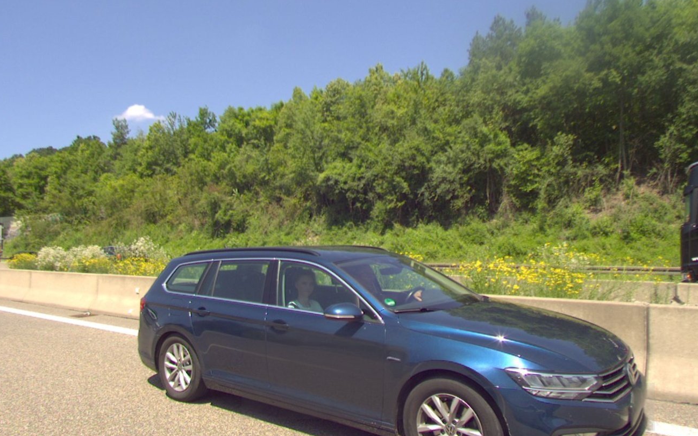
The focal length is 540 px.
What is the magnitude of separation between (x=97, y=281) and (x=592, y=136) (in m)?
32.5

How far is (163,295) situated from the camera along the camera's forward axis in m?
4.92

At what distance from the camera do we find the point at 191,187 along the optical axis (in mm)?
58925

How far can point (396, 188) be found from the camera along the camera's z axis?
128ft

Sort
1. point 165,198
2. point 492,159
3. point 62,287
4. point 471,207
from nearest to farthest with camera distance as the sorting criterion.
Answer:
point 62,287 → point 492,159 → point 471,207 → point 165,198

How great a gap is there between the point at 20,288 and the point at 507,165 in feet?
94.5

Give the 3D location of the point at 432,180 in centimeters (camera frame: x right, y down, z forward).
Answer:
(555, -240, 3670)

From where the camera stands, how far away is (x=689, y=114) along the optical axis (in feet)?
98.2

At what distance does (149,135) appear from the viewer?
7147cm

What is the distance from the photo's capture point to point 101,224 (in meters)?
63.7

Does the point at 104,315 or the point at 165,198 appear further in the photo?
the point at 165,198

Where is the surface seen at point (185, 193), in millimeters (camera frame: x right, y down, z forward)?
(-18489, -2664, 59259)

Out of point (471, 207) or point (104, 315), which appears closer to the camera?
point (104, 315)

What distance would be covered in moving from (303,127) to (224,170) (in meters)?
13.1

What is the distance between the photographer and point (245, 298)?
5152 mm

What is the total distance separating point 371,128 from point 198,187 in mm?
21235

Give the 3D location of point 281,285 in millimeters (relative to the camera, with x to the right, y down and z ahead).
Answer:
(-560, 541, 4377)

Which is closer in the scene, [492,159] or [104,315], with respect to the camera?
[104,315]

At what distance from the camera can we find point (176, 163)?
230 ft

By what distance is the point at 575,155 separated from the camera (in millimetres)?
35530

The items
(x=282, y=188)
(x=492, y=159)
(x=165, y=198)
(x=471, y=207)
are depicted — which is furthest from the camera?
(x=165, y=198)

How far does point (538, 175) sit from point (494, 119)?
446cm

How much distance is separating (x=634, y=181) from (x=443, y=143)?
11.9 metres
